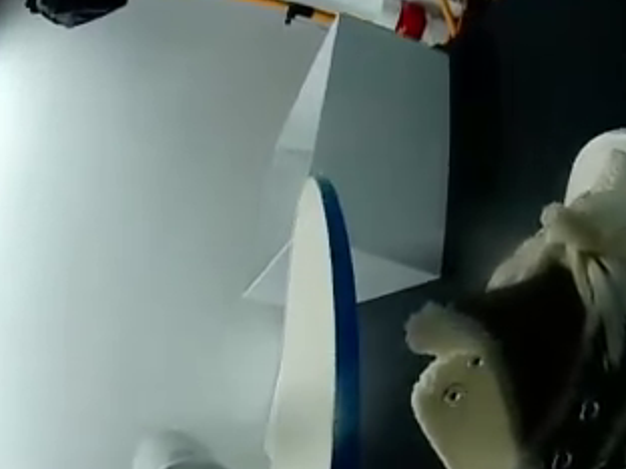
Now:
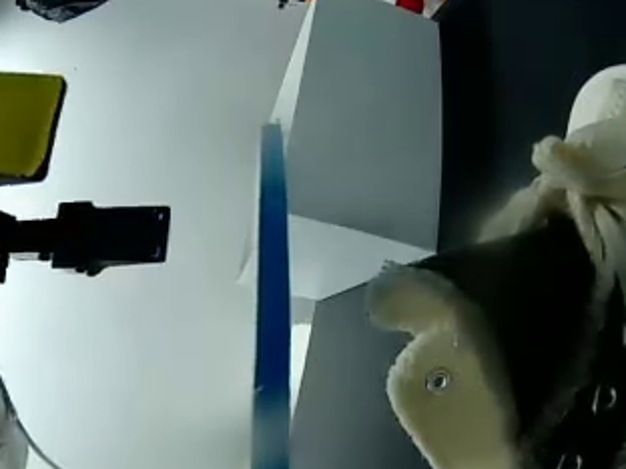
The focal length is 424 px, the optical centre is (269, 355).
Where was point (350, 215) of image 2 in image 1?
[367, 241]
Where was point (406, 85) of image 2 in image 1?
[419, 117]
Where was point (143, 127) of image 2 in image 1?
[150, 138]
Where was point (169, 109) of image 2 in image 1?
[176, 121]
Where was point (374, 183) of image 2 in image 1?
[389, 211]
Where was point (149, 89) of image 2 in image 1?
[157, 100]
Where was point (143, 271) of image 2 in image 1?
[149, 279]
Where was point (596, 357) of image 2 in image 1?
[583, 379]
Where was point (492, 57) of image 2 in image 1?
[501, 95]
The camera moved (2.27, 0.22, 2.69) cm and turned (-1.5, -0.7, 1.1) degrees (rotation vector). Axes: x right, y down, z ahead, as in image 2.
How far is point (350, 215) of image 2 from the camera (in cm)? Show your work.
Same point in image 1: (367, 241)
Lens distortion: too large to triangulate
Depth by eye: about 32.0 cm
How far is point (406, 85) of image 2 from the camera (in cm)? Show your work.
Same point in image 1: (419, 117)
Lens distortion: too large to triangulate
Depth by eye: about 32.6 cm
